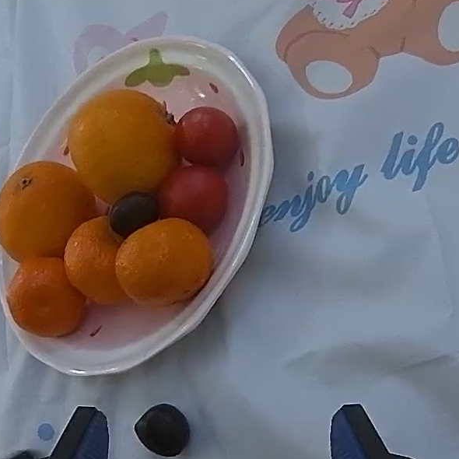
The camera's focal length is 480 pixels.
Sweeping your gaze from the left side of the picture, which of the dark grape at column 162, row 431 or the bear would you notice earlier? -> the dark grape
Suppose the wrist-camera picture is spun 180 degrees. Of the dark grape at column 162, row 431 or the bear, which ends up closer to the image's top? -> the dark grape
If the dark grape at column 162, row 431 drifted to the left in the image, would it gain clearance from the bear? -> yes
